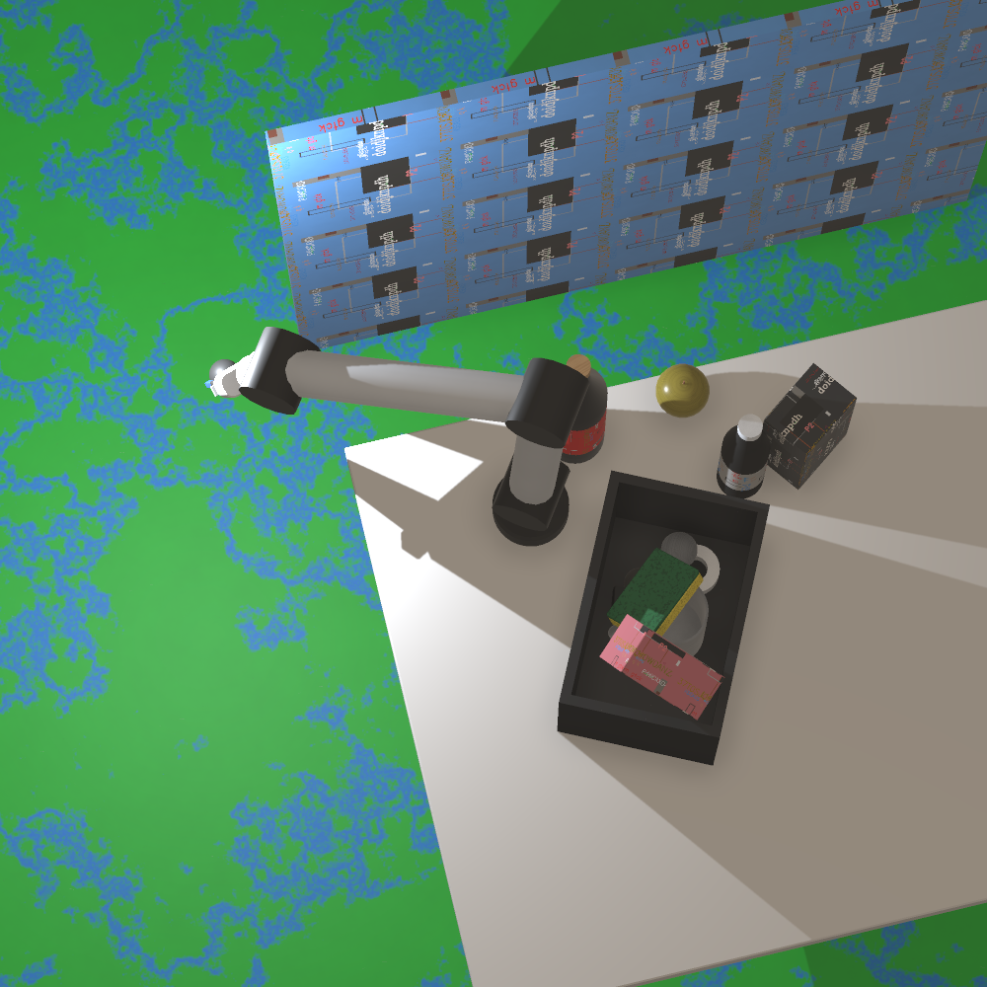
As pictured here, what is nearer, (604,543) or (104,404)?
(604,543)

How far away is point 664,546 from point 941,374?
0.439 m

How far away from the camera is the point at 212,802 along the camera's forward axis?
5728 mm

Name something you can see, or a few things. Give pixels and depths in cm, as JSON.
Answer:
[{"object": "box", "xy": [661, 667], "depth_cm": 486.2}, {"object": "sponge", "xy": [656, 592], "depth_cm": 495.9}]

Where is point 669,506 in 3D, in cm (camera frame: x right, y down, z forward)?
(22.0, 1.7, 503.6)

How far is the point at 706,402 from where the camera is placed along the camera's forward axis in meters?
5.144

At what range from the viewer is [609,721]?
494.3cm

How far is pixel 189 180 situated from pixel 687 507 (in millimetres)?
1270

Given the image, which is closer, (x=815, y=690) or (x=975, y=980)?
(x=815, y=690)

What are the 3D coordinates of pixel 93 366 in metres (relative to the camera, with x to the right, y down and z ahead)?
(-0.584, -0.185, 5.899)

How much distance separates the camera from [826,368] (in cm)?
519.5

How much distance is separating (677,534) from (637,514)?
65 mm

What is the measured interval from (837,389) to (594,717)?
0.509m

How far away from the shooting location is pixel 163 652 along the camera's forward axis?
5.785 m

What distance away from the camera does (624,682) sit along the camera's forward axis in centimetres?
508.4

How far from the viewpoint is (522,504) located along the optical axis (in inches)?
197.10

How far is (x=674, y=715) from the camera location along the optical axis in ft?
16.642
